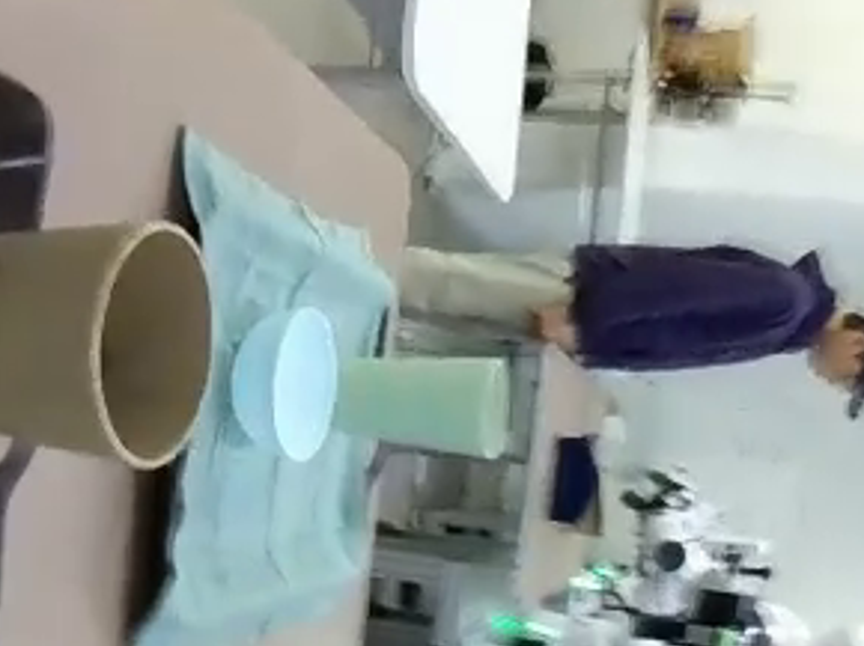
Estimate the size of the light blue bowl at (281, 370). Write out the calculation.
Real span ≈ 9.9 cm
Opposite edges: (284, 314), (284, 453)
Span in the image = 453 - 314 = 139 px
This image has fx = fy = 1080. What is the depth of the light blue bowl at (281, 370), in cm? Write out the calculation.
Distance = focal length * real span / span in the image = 1080 * 9.9 / 139 = 76.9 cm
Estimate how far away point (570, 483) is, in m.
2.60
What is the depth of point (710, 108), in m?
4.26
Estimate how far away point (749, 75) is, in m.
4.17
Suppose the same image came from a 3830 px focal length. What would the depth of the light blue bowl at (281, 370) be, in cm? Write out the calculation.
Distance = focal length * real span / span in the image = 3830 * 9.9 / 139 = 272.8 cm
